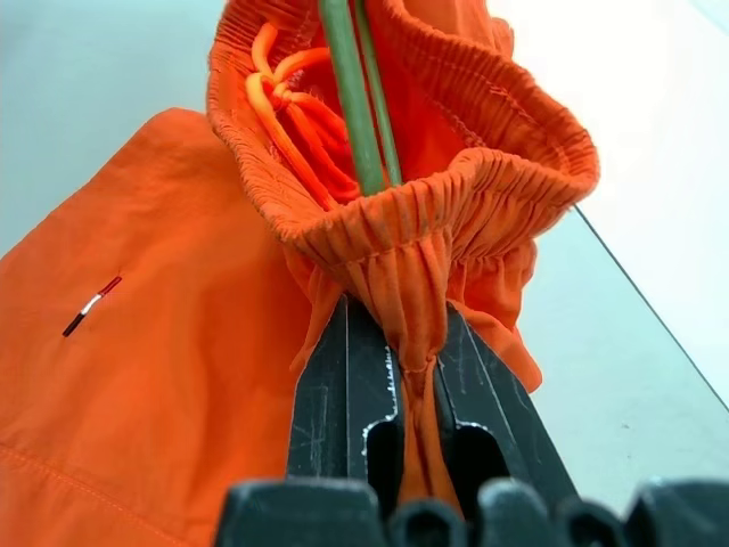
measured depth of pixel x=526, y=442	61 mm
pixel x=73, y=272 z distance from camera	197 mm
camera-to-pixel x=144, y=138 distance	227 mm
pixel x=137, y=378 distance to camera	183 mm
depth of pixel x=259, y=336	197 mm
